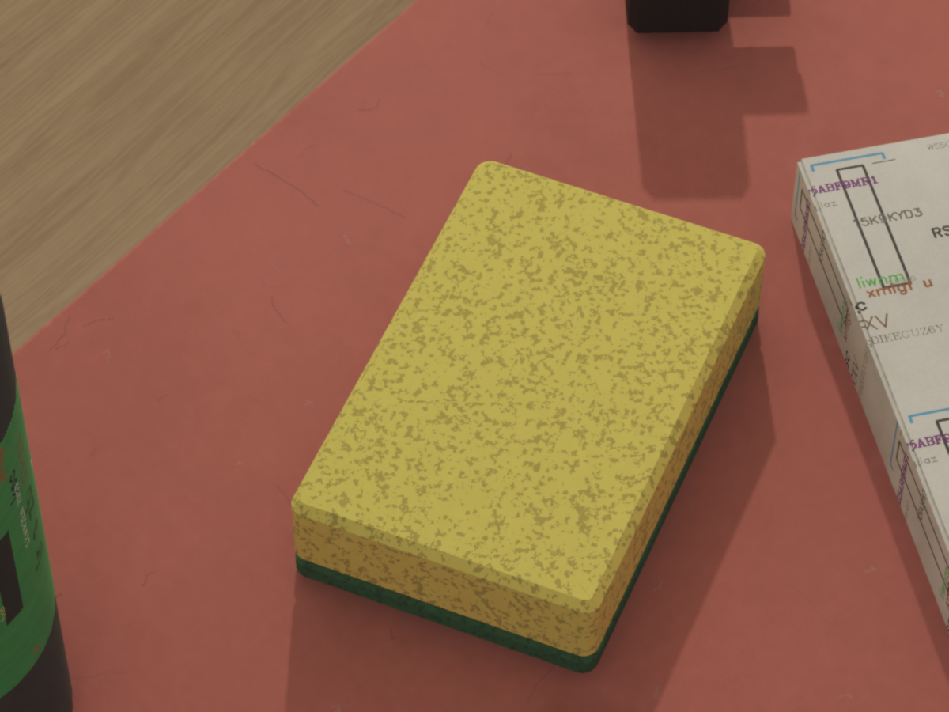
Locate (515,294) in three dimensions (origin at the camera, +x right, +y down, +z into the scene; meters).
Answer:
(0.010, -0.014, 0.770)

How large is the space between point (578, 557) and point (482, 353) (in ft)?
0.20

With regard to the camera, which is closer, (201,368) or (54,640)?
(54,640)

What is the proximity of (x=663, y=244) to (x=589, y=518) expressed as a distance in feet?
0.27

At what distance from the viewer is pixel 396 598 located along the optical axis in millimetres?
744

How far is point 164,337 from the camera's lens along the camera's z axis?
79.7 cm

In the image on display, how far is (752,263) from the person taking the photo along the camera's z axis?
777mm

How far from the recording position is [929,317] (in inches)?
30.43

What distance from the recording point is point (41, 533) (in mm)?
678

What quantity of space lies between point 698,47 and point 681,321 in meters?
0.12

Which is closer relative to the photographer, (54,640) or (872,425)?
(54,640)

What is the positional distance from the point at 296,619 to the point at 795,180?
0.17 metres

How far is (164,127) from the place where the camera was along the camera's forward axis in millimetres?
2058

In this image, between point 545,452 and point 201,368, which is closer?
point 545,452

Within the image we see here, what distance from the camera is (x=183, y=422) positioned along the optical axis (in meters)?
0.78

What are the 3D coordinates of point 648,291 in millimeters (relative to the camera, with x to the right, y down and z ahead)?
(41, -15, 771)

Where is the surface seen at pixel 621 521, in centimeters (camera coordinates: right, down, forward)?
(3.3, 3.7, 73.0)

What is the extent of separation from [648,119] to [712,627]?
0.515 feet

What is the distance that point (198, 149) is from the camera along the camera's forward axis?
2047 mm

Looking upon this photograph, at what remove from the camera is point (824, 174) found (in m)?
0.80

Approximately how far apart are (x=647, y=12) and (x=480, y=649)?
0.636ft
